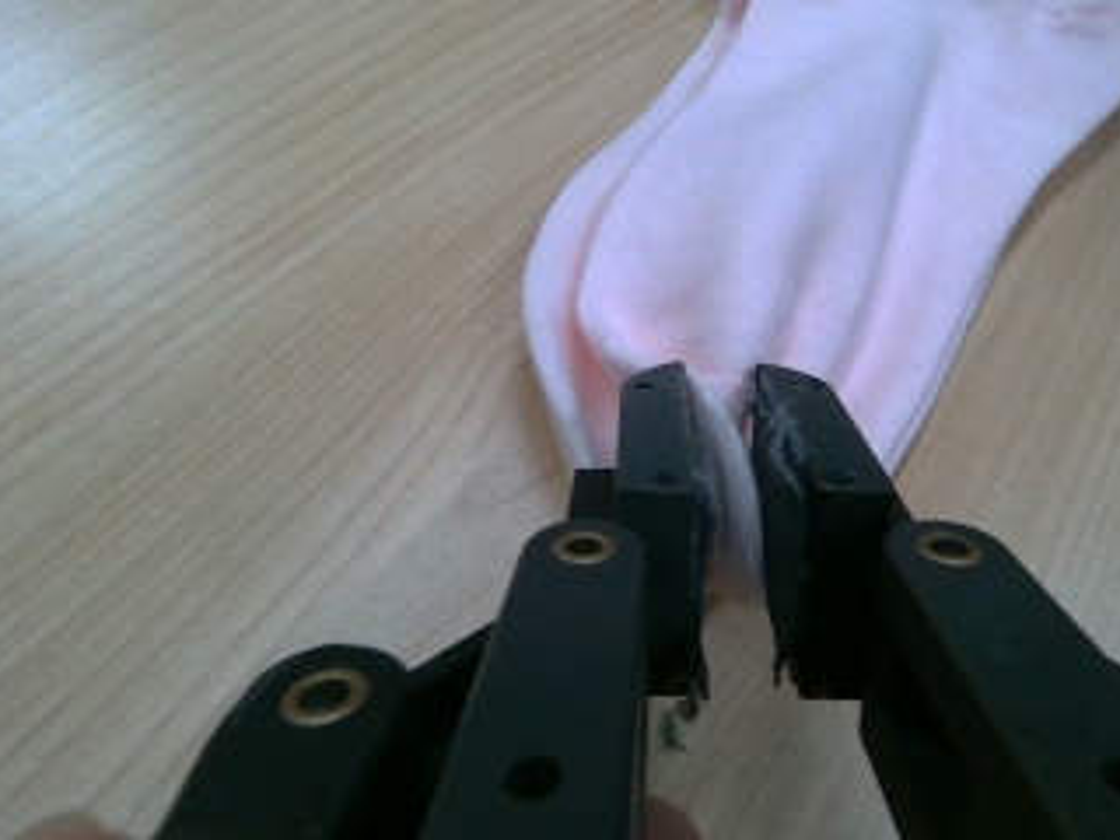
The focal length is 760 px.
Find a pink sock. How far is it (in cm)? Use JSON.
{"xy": [775, 232], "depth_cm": 11.3}
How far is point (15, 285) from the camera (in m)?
0.12
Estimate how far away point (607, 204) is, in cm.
12.3
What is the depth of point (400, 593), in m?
0.10
